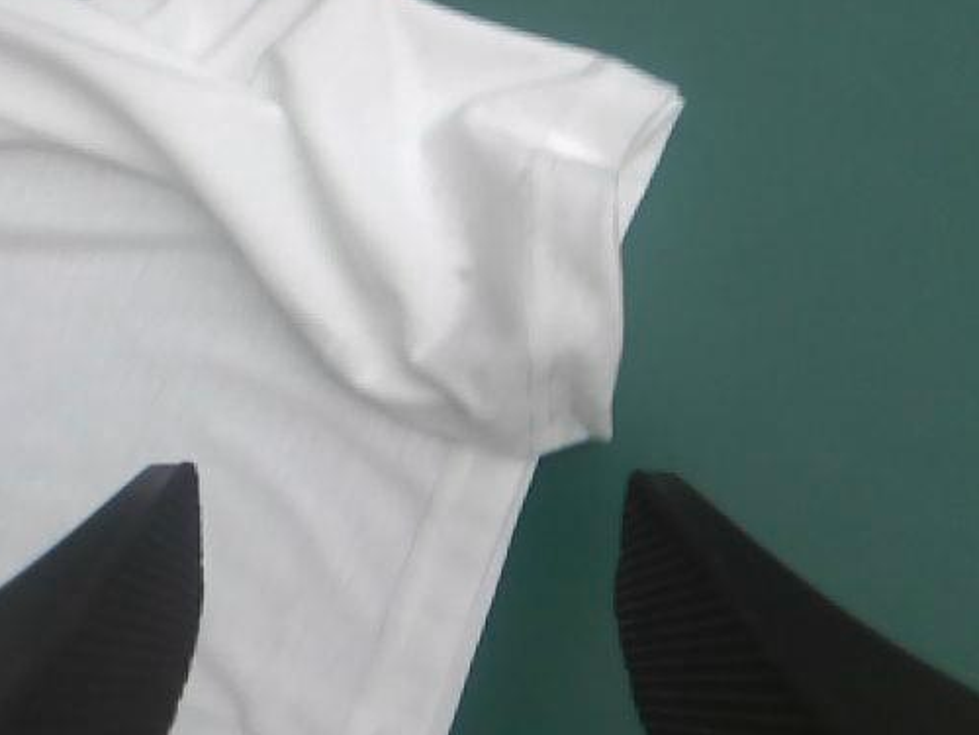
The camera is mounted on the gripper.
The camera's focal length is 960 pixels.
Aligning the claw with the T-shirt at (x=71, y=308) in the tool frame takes 10.1 centimeters left and 3.8 centimeters down.
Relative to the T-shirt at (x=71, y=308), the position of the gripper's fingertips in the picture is lower.
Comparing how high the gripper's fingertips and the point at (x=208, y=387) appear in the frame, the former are lower.
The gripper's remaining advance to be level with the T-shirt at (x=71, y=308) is 16.7 centimeters.
